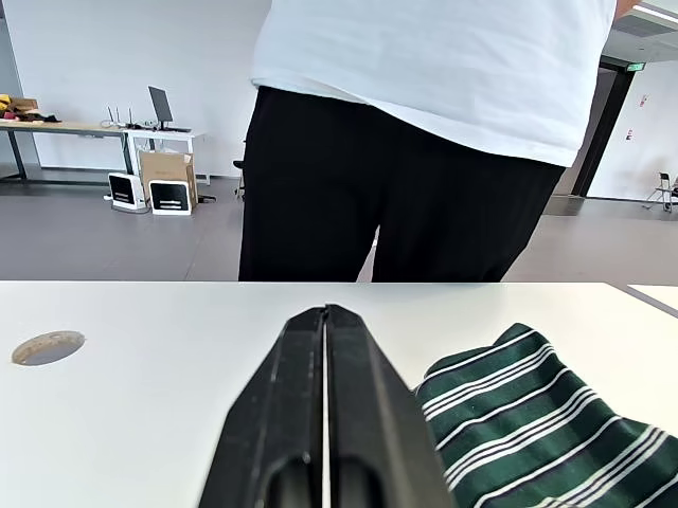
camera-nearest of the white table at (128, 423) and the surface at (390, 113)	The white table at (128, 423)
